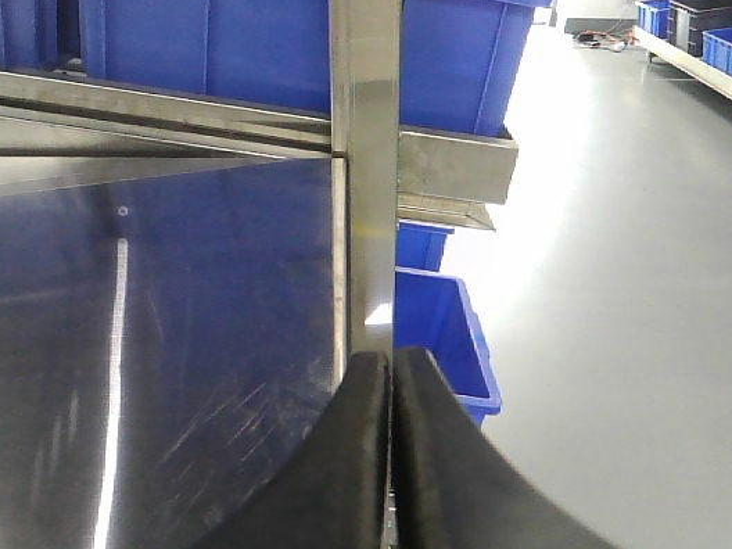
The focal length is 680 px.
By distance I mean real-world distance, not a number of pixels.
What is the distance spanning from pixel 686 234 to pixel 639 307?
552 mm

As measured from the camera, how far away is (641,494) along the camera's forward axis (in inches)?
52.88

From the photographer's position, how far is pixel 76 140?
666 millimetres

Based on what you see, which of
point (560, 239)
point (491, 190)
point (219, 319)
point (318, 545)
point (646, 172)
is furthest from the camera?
point (646, 172)

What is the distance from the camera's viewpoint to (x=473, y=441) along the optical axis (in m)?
0.088

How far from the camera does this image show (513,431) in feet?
4.918

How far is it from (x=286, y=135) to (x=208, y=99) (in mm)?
88

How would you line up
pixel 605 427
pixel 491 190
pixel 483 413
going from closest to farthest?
1. pixel 491 190
2. pixel 483 413
3. pixel 605 427

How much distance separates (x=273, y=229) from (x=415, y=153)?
9.77 inches

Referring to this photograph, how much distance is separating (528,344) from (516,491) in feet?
5.718

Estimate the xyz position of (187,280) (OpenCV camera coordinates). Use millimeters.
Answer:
(-117, 4, 456)

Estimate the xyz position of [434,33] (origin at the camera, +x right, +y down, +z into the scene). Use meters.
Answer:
(0.071, -0.250, 0.697)

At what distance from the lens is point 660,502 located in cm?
132.6

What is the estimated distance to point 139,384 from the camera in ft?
1.184

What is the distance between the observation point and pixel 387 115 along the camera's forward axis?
0.636 metres

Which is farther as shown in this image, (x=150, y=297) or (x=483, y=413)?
(x=483, y=413)

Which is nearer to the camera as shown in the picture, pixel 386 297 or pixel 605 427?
pixel 386 297

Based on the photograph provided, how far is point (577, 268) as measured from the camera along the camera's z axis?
6.903ft

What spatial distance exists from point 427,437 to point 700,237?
2462 mm

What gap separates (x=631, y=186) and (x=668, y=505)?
5.304 feet

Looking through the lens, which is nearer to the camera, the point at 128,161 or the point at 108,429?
the point at 108,429

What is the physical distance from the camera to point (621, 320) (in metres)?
1.852

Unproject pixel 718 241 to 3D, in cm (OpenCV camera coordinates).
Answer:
(116.8, -10.8, 224.9)
